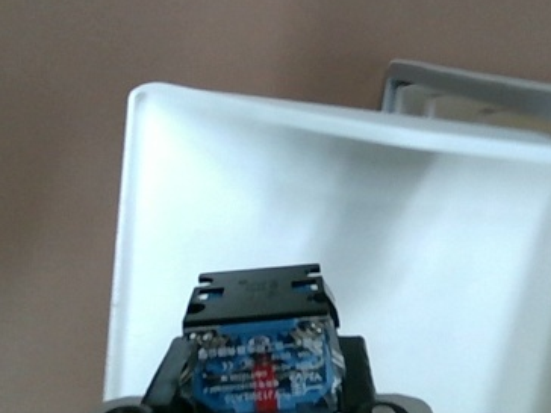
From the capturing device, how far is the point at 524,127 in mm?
237

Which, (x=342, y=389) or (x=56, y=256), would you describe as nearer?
(x=342, y=389)

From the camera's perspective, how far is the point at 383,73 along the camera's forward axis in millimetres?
431

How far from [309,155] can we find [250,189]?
0.99 inches

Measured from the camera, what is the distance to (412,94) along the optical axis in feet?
1.25

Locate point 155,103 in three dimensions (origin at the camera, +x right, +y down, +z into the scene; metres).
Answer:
(-0.040, -0.035, 0.196)

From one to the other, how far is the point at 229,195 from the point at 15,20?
0.27 m

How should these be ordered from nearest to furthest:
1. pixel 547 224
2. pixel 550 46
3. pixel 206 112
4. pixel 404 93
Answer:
pixel 206 112, pixel 547 224, pixel 404 93, pixel 550 46

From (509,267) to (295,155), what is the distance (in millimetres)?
100

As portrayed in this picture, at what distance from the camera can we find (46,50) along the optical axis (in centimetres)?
40.0

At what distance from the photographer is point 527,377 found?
247 mm

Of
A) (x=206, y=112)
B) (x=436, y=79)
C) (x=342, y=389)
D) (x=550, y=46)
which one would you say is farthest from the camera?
(x=550, y=46)

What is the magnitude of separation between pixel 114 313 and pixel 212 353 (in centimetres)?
9.7

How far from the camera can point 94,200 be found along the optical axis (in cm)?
43.8

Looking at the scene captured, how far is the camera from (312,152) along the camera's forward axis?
0.21 m

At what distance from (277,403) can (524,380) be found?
0.505ft

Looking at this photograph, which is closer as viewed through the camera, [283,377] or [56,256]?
[283,377]

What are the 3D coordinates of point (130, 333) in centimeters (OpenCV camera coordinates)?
(-5.3, 4.7, 22.5)

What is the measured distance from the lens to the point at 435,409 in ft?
0.85

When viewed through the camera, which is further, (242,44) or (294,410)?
(242,44)

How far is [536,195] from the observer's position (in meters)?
0.23

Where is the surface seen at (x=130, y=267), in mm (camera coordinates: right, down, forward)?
(-52, 21, 217)

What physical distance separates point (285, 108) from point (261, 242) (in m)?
0.07
